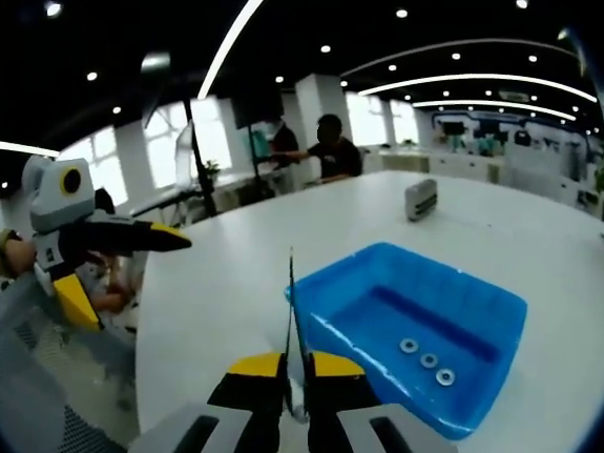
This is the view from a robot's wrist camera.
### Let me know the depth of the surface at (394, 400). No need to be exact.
0.09 m

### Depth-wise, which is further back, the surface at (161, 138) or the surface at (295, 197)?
The surface at (161, 138)

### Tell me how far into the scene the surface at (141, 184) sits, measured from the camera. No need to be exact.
3.22 m

